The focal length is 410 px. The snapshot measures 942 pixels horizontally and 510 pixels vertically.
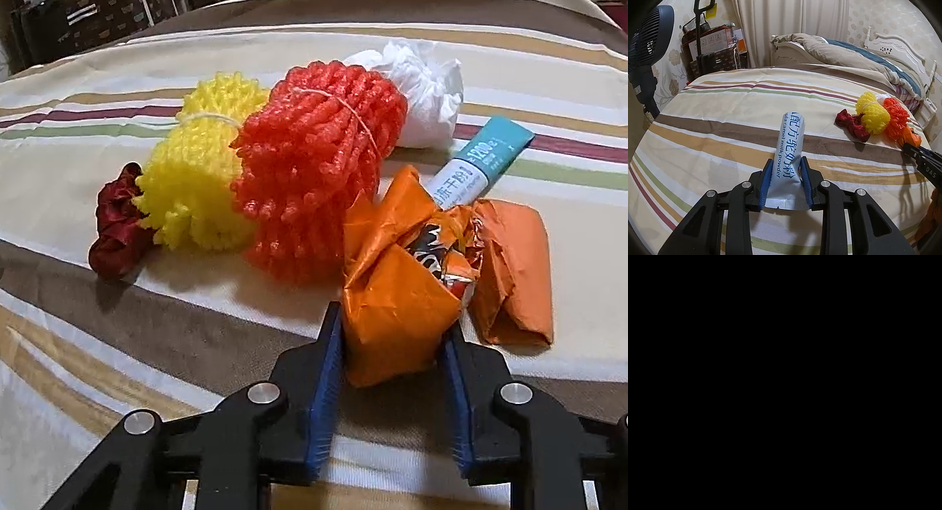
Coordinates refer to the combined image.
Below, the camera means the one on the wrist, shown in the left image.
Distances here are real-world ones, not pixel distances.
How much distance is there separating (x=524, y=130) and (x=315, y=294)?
130mm

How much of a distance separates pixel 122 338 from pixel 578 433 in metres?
0.156

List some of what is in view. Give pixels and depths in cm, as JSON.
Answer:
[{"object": "teal sachet", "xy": [484, 161], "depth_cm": 16.3}, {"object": "crumpled orange wrapper", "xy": [391, 291], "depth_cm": 10.1}]

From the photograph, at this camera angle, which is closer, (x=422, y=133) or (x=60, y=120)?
(x=422, y=133)

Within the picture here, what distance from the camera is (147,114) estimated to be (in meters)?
0.254

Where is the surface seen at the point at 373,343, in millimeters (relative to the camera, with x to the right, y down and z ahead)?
(14, 22, 100)

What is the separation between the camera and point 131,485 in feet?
0.183

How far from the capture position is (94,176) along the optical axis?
8.81 inches

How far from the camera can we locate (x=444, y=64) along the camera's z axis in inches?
6.55

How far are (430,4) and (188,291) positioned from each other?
0.264 m

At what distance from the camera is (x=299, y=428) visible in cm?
7.4

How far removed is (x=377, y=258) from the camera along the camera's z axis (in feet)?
0.362

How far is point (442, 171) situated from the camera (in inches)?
6.35

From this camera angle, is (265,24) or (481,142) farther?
(265,24)

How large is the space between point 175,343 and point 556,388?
133mm

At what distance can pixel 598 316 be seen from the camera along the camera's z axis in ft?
0.389

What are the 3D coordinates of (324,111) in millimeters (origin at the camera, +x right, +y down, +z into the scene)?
(3, -44, 122)

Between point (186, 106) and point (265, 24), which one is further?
point (265, 24)
